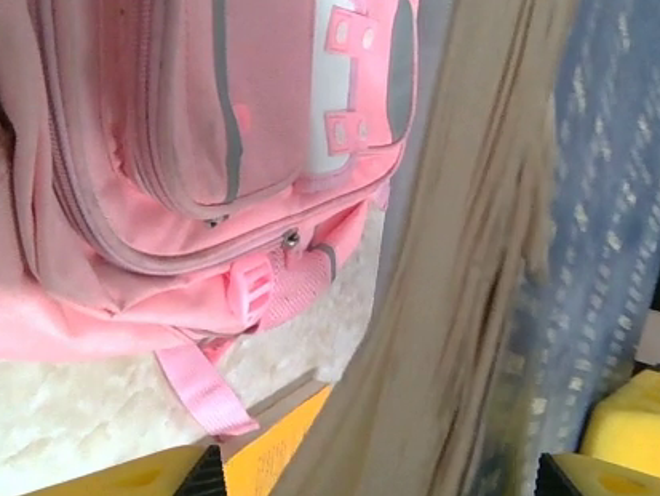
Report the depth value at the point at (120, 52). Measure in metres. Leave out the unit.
0.198
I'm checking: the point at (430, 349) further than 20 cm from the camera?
No.
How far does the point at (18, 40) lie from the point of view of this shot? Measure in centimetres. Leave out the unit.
15.1
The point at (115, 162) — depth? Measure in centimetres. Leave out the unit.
21.5
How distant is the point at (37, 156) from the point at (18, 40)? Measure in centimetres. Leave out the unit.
3.1
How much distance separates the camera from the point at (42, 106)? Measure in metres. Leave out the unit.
0.163
